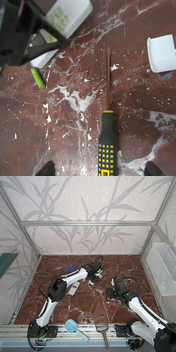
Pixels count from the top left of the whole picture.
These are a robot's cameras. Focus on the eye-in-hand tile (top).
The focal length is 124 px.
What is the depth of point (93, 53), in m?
0.213
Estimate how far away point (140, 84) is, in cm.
18.3
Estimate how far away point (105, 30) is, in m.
0.211
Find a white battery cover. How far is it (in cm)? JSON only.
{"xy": [162, 52], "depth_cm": 17.6}
